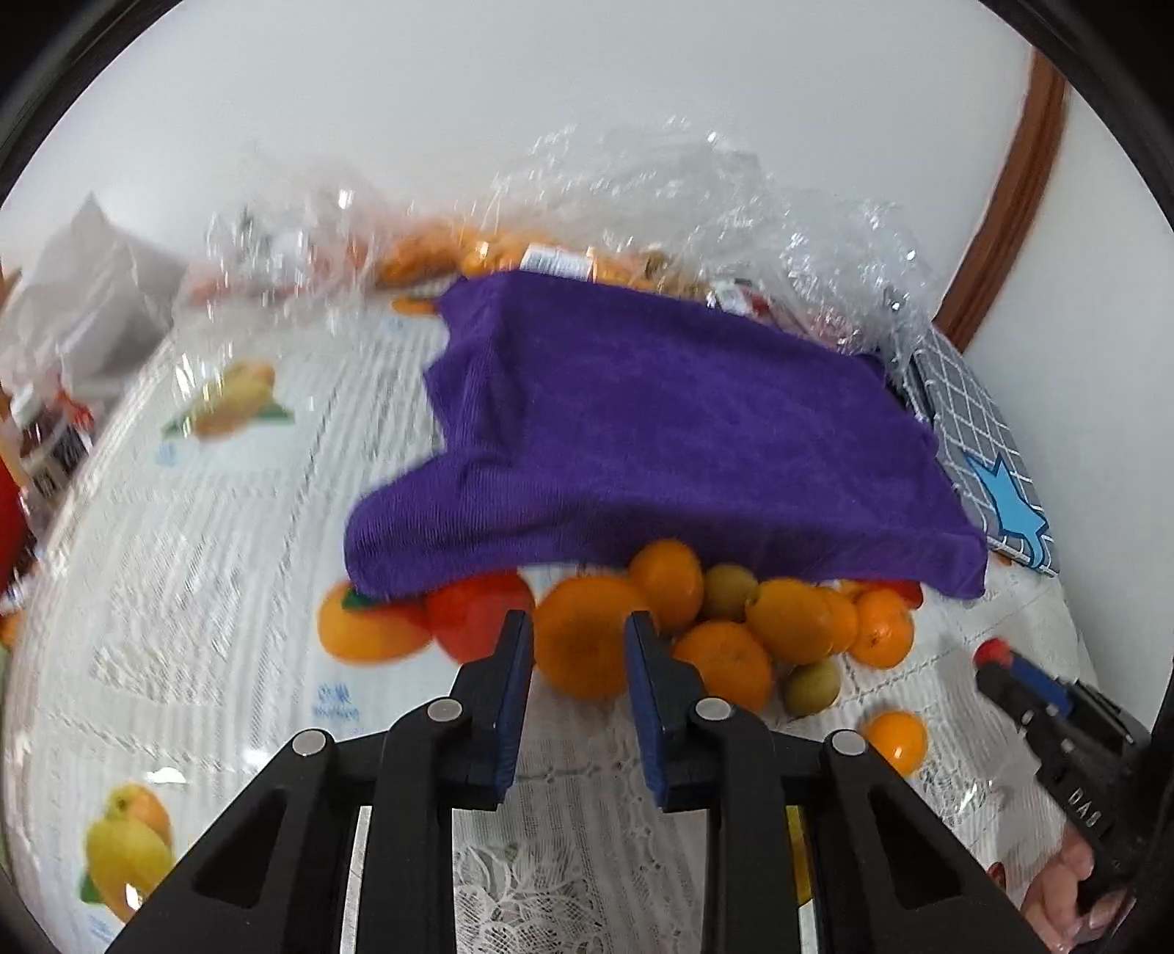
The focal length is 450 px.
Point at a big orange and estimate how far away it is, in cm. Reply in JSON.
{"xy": [583, 635], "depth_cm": 13.3}
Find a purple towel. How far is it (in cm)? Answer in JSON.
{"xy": [660, 433], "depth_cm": 24.8}
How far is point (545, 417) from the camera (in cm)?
23.5
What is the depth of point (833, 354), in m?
0.339
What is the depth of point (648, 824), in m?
0.125
